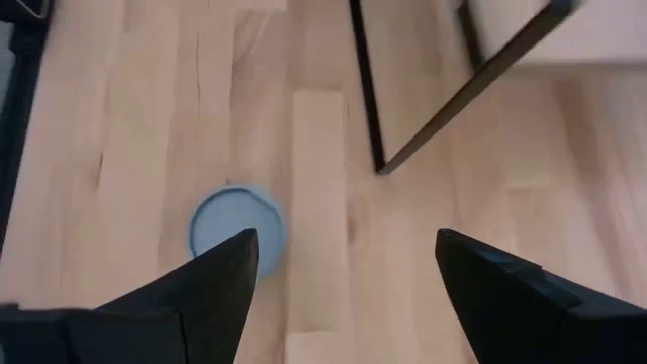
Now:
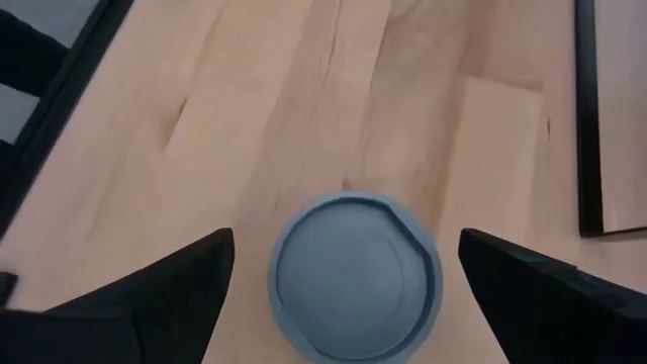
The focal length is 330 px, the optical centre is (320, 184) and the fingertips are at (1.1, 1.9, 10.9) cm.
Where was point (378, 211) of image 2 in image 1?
[245, 194]
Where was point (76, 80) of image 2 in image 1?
[11, 157]
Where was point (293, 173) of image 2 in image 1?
[192, 181]
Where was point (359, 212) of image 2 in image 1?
[234, 197]
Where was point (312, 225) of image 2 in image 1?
[208, 211]
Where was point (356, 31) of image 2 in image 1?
[212, 75]
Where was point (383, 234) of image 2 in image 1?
[251, 206]
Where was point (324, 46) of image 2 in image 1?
[193, 90]
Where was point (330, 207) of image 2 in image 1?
[216, 198]
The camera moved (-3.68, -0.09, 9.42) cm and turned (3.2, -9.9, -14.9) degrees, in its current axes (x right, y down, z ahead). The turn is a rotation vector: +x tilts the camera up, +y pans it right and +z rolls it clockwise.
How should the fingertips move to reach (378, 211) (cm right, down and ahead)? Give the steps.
In image 1: (245, 194)
Lens distortion: small
Corrected for the turn = (245, 194) rotated by (-3.2, 9.9, 14.9) degrees = (300, 200)
Shift in x = 300 - 378 = -78 px
Pixels from centre = 300 - 320 = -20 px
Depth = (focal length × move right - pixels from centre × move ahead) / shift = (330 × (-3.68) - (-20) × 9.42) / (-78) = (-1214.4 - (-188.4)) / (-78) = -1026 / (-78) = 13.2 cm
Right of the camera = (x - centre x) × depth / focal length = (378 - 320) × 13.2 / 330 = 2.3 cm
Down from the camera = (y - centre y) × depth / focal length = (211 - 184) × 13.2 / 330 = 1.1 cm
Offset = (right, down, depth) - fingertips = (2.3, 1.1, 13.2) - (1.1, 1.9, 10.9) = (1.2, -0.8, 2.3) cm
Between the fingers? no
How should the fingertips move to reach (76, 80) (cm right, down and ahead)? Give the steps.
In image 1: (11, 157)
Lens distortion: small
Corrected for the turn = (11, 157) rotated by (-3.2, 9.9, 14.9) degrees = (117, 116)
Shift in x = 117 - 76 = 41 px
Pixels from centre = 117 - 320 = -203 px
Depth = (focal length × move right - pixels from centre × move ahead) / shift = (330 × (-3.68) - (-203) × 9.42) / 41 = (-1214.4 - (-1912.26)) / 41 = 697.86 / 41 = 17.0 cm
Right of the camera ≈ -12.7 cm
Down from the camera ≈ -5.5 cm
Offset = (right, down, depth) - fingertips = (-12.7, -5.5, 17.0) - (1.1, 1.9, 10.9) = (-13.8, -7.4, 6.1) cm
Between the fingers? no
